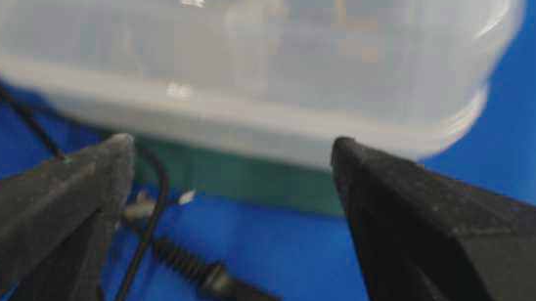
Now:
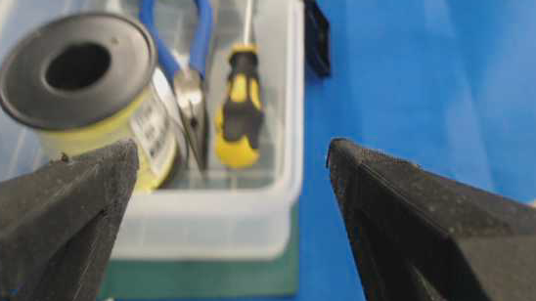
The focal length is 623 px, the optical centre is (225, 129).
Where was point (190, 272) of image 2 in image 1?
[284, 178]
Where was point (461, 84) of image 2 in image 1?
out of view
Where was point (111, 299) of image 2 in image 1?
[191, 192]
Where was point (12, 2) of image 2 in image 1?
out of view
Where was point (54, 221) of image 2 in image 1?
on the gripper
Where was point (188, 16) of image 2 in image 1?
out of view
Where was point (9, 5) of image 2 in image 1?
out of view
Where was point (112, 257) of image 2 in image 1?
[195, 144]
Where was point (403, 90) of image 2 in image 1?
out of view
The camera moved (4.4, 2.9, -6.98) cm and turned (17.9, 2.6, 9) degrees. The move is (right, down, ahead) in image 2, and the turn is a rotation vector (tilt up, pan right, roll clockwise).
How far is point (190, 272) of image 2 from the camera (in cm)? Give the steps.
In image 1: (284, 178)
Lens distortion: small
Without the rotation = (284, 178) rotated by (-17.9, -2.6, -9) degrees = (282, 376)
Disparity in y = 376 - 272 = 104 px
Pixels from centre = 376 - 129 = 247 px
Depth = (focal length * move down - pixels from centre * move ahead) / disparity = (623 * 2.9 - 247 * (-6.98)) / 104 = (1806.7 - (-1724.06)) / 104 = 3530.76 / 104 = 33.9 cm
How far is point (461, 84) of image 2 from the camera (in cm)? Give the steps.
In image 1: out of view, so can't triangulate
Depth by eye ≈ 38.9 cm
